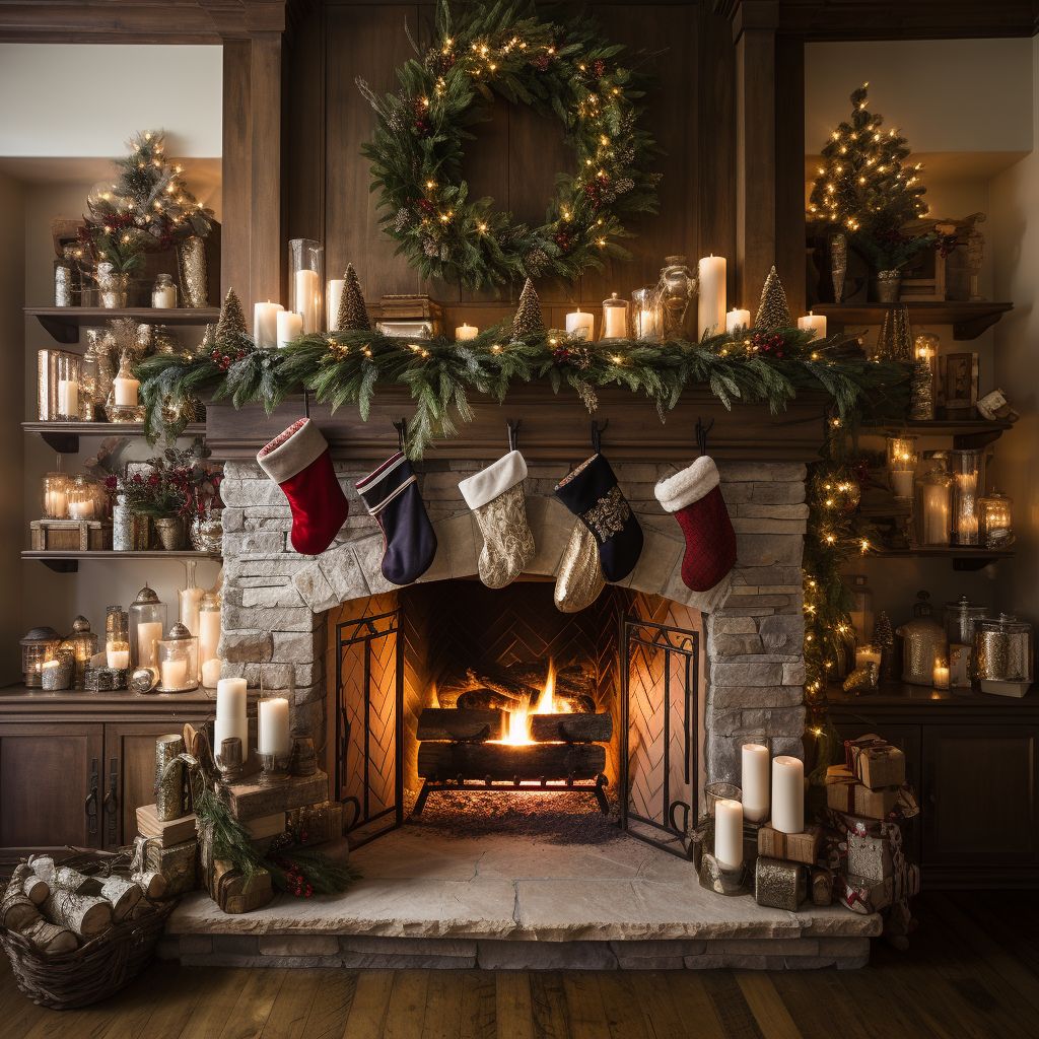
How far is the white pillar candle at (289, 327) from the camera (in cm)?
252.3
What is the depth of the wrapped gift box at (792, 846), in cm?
242.4
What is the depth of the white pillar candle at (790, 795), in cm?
244.1
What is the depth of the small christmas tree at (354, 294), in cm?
253.1
